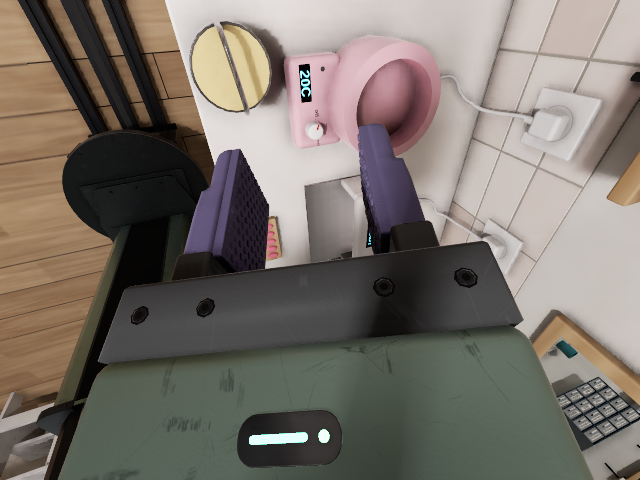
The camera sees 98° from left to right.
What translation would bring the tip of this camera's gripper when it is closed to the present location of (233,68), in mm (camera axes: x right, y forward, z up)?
(-84, 161, 146)

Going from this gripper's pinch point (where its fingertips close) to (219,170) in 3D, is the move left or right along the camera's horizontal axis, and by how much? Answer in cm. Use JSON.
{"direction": "left", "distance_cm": 3.3}

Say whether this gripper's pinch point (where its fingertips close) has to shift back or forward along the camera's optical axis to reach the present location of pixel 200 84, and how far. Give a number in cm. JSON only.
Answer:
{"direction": "forward", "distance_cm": 19.5}

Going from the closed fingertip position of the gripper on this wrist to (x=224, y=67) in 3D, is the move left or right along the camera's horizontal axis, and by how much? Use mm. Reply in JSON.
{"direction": "left", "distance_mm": 104}

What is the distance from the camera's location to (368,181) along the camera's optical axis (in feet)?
0.31

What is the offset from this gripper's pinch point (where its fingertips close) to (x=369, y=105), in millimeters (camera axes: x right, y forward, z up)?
(76, 271, 161)

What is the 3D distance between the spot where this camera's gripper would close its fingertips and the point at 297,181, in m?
0.38

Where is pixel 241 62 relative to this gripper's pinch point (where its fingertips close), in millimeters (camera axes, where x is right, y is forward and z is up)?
(-85, 195, 174)

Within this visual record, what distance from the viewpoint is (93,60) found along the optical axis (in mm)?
882

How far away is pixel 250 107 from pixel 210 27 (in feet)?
0.28

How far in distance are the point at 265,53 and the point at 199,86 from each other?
8.6cm

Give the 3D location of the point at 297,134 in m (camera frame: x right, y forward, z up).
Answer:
(-0.033, 0.413, 0.156)

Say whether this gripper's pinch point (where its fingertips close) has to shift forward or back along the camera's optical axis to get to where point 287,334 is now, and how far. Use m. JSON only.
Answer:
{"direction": "back", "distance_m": 0.066}

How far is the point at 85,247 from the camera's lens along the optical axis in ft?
4.12

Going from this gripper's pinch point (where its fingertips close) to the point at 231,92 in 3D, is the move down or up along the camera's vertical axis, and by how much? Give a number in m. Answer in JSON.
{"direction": "up", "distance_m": 0.147}

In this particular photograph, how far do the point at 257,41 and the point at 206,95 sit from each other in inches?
3.32

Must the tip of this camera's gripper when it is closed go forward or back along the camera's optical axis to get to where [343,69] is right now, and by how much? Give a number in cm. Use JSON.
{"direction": "forward", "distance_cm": 23.0}

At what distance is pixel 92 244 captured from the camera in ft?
4.12

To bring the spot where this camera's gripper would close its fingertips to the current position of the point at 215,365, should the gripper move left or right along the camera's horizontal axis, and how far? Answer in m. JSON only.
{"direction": "left", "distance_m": 0.017}

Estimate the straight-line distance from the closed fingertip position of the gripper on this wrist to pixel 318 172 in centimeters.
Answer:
38.7
